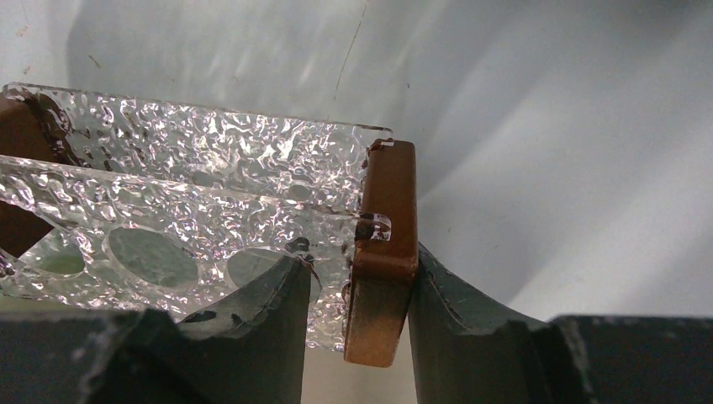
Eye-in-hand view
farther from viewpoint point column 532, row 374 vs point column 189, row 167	Point column 189, row 167
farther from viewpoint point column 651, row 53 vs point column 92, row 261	Point column 651, row 53
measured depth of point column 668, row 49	6.6 inches
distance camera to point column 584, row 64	6.7 inches
